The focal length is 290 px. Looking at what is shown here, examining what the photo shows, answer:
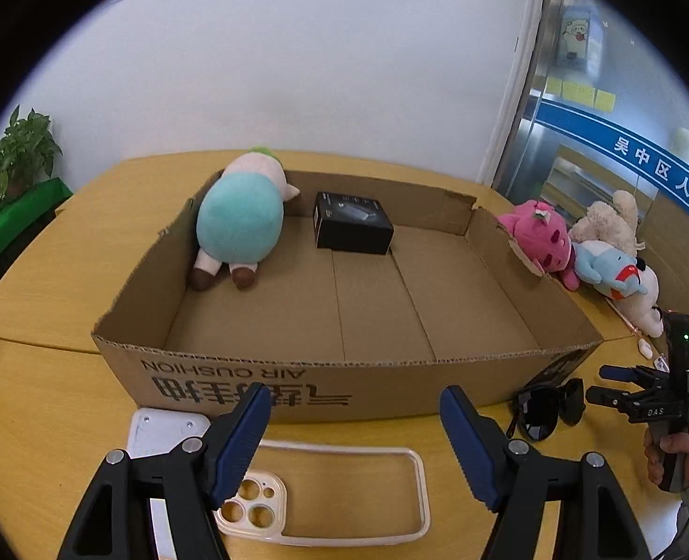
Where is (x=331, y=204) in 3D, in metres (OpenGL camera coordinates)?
(-0.018, 0.103, -0.387)

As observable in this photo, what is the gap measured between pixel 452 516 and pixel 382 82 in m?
0.961

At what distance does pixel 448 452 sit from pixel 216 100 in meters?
0.954

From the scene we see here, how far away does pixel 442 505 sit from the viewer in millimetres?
153

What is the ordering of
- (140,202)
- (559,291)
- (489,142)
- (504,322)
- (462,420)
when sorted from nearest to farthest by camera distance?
(462,420), (559,291), (504,322), (140,202), (489,142)

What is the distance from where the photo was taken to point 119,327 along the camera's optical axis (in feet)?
0.487

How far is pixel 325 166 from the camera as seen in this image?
2.366 feet

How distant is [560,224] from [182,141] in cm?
101.3

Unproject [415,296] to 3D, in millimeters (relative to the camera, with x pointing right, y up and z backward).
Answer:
(82, -19, -328)

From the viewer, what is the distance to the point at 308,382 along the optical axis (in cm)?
15.2

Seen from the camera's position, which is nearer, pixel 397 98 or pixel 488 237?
pixel 488 237

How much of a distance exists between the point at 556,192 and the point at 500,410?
2.816ft

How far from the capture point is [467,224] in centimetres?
48.4

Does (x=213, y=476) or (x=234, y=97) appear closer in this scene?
(x=213, y=476)

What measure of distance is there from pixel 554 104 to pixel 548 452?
3.436 feet

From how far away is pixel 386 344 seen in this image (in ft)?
0.865

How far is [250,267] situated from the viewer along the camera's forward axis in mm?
293

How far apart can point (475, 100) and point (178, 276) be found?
997 millimetres

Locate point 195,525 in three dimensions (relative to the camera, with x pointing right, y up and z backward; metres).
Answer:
(-0.032, -0.050, -0.038)

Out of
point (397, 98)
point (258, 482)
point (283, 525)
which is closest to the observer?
point (283, 525)

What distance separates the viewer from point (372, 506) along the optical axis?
0.150 m

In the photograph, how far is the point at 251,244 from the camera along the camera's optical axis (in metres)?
0.277

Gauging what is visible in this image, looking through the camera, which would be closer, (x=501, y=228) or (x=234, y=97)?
(x=501, y=228)
